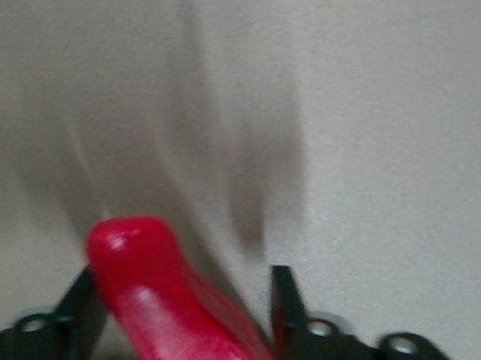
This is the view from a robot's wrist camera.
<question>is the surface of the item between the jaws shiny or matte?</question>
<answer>it's smooth and glossy, with bright highlights on it.</answer>
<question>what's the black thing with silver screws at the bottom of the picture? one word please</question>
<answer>gripper</answer>
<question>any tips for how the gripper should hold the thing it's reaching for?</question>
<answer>grip it gently around the middle</answer>
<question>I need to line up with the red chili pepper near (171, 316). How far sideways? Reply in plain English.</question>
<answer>It's 0.3 cm to the left.</answer>
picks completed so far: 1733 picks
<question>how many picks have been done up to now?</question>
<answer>1733 picks have been completed so far.</answer>
